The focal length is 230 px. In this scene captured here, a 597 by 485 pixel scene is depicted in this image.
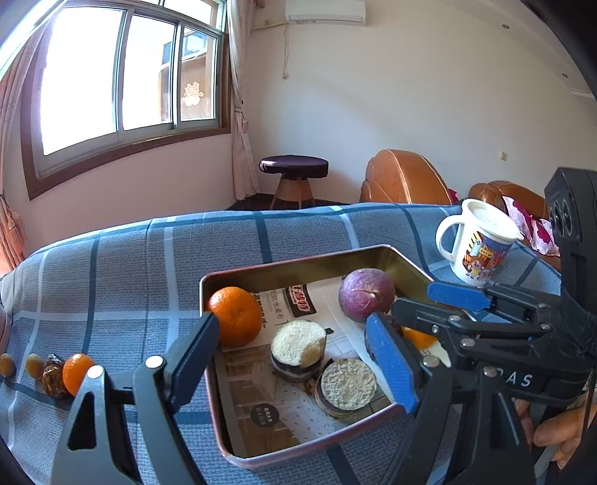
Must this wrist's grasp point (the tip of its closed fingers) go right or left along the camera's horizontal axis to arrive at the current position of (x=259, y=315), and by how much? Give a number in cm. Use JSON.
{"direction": "left", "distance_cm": 2.5}

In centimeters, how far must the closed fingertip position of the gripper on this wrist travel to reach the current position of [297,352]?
2.7

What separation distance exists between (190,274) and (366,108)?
7.584 ft

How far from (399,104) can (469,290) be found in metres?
2.353

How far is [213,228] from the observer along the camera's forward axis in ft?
0.774

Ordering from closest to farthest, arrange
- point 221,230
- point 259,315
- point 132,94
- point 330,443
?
point 330,443 → point 259,315 → point 221,230 → point 132,94

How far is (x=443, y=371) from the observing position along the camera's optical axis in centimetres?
6.1

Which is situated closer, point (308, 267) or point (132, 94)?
point (308, 267)

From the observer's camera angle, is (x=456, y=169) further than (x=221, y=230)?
Yes

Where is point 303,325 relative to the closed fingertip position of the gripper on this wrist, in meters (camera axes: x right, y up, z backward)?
(0.008, -0.013, -0.019)

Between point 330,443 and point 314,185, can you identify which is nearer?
point 330,443

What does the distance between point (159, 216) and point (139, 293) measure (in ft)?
4.438

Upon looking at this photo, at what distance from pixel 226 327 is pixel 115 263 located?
0.161 metres

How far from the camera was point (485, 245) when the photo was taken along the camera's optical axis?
20.8 centimetres

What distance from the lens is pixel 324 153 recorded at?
7.108ft

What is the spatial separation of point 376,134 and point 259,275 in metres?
2.286

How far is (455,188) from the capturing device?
1.982 m

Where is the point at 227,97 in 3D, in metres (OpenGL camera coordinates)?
(-0.599, 1.465, -1.696)

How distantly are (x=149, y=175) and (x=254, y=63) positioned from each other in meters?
1.689

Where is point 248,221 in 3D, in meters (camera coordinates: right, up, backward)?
(-0.048, 0.037, -0.249)

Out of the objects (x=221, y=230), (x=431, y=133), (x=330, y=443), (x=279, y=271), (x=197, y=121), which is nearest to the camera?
(x=330, y=443)

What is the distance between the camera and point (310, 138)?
2110mm

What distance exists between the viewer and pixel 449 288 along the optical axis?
152 mm

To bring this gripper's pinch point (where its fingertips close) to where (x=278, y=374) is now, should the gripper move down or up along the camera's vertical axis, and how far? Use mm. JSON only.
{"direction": "down", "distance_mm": 53}

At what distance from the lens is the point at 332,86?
1.763 m

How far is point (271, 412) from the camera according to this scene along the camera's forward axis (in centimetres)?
12.9

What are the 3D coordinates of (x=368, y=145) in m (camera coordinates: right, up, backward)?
(0.770, 1.106, -2.014)
